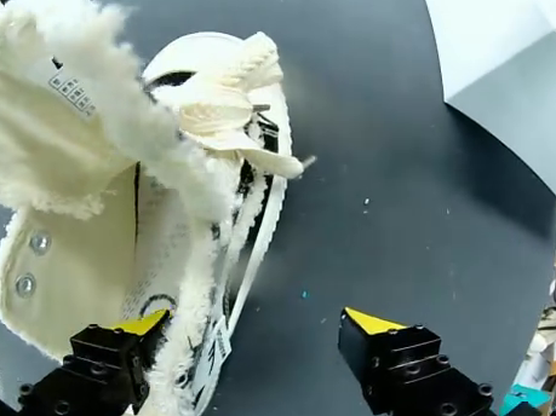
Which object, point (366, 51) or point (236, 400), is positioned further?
point (366, 51)

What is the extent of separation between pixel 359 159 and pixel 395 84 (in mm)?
81

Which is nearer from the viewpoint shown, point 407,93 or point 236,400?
point 236,400

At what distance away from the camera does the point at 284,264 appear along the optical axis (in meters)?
0.16

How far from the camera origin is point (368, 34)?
180mm

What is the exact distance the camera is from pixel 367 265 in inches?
6.40

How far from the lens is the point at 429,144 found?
0.578ft

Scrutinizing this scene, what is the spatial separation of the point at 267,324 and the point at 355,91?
0.579 feet

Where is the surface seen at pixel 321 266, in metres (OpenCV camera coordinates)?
(0.028, 0.037, 0.159)

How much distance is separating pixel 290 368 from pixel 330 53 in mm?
235

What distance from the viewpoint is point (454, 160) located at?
17.8 centimetres

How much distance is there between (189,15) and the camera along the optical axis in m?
0.17

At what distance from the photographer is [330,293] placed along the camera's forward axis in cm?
15.8

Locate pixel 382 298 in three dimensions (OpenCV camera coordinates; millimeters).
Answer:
(75, 62, 162)

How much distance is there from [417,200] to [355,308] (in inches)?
3.57

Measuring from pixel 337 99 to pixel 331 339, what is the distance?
0.550ft

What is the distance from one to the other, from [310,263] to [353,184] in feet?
0.19

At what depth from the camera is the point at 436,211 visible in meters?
0.17

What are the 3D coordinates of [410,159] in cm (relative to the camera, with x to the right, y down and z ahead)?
(10.0, -3.8, 17.3)

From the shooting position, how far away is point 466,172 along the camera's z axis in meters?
0.18

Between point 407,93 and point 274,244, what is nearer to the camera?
point 274,244
